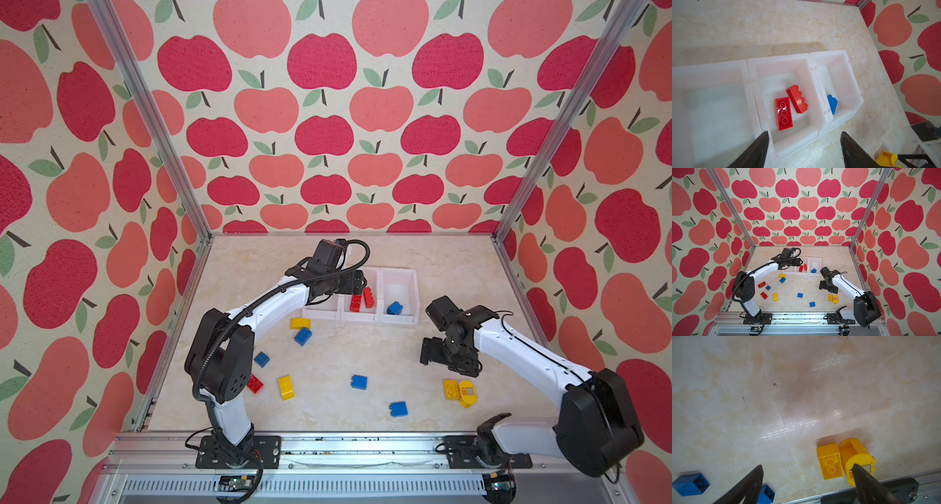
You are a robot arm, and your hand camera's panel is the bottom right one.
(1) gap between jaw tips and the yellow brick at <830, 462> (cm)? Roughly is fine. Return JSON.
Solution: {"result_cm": 6}
